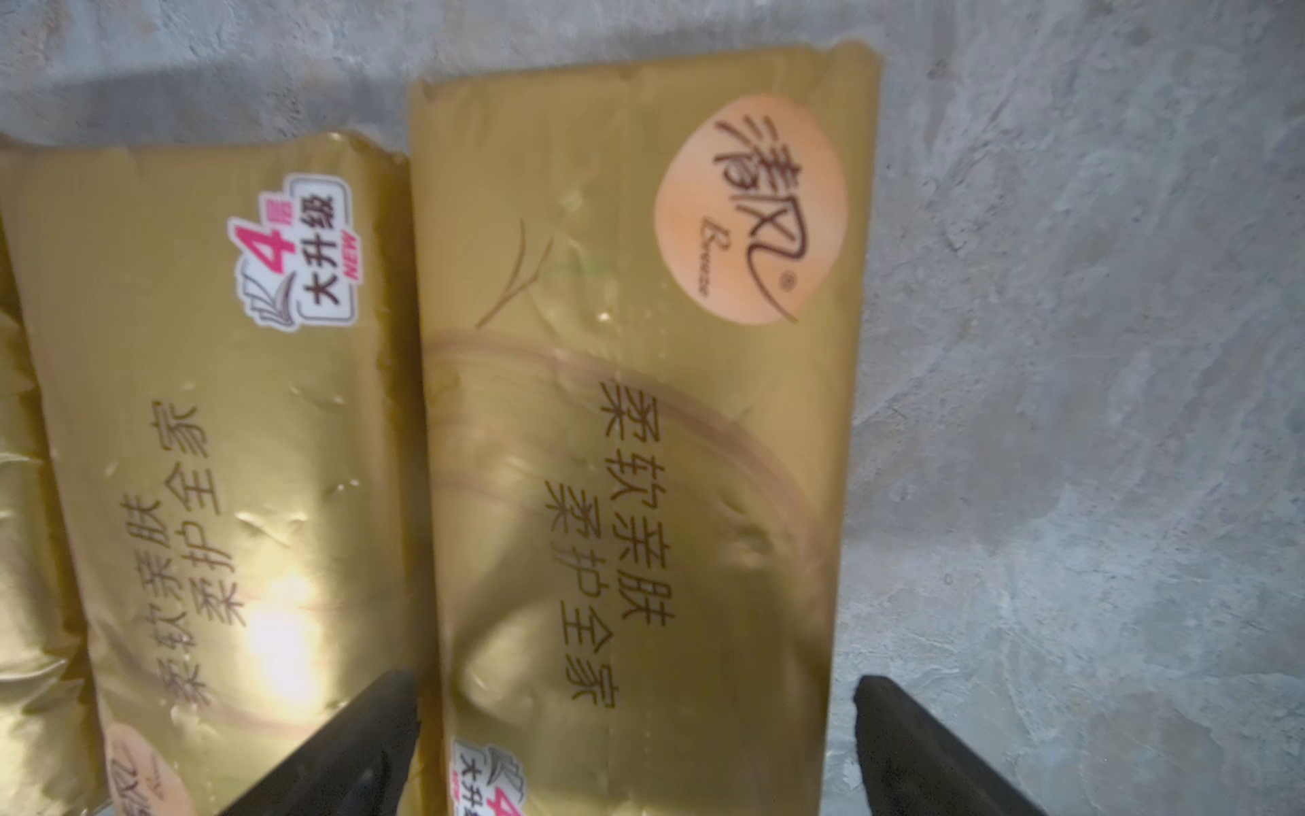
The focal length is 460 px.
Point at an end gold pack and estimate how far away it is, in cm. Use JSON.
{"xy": [641, 205], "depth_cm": 7.4}
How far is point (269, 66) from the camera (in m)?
0.153
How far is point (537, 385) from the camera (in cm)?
8.1
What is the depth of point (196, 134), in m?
0.159
